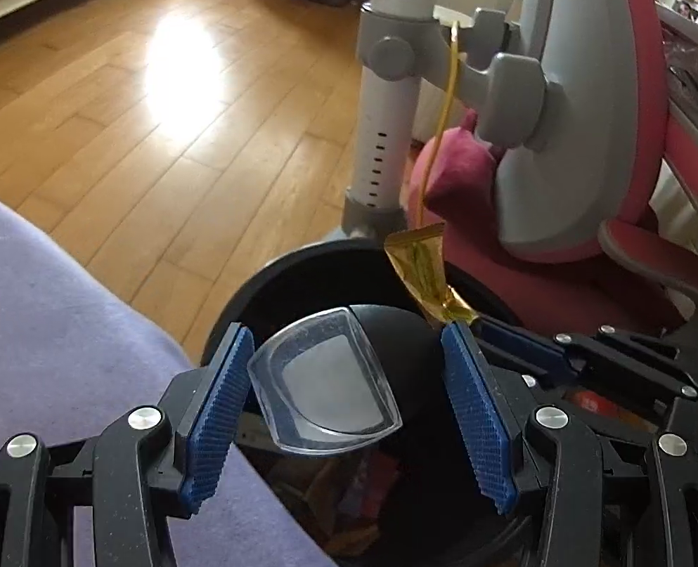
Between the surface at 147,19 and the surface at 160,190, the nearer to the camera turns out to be the surface at 160,190.
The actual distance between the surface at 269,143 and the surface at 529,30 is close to 822 mm.
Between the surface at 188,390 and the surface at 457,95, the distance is 409 mm.
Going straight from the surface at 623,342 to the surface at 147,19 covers 1940 mm.
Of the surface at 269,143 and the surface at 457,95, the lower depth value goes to the surface at 457,95.
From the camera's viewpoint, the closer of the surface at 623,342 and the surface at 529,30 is the surface at 623,342.
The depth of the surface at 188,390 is 94 mm.
